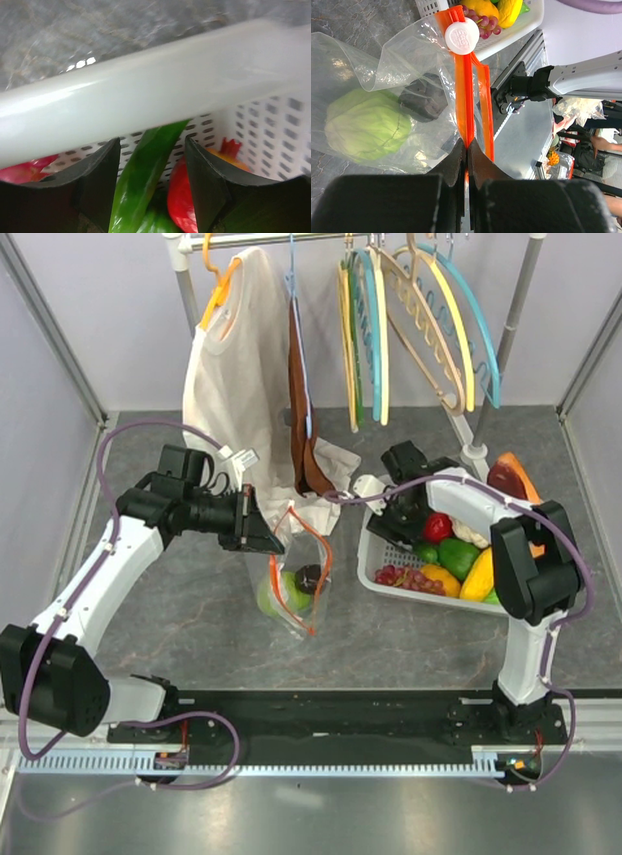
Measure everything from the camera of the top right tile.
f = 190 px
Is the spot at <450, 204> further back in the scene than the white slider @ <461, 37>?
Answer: No
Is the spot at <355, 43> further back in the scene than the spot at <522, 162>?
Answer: No
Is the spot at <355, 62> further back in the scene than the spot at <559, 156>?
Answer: No
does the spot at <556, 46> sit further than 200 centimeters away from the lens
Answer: No
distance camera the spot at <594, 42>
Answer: 67.0 centimeters
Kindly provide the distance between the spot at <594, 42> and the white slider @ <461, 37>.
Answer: 75.1 centimeters
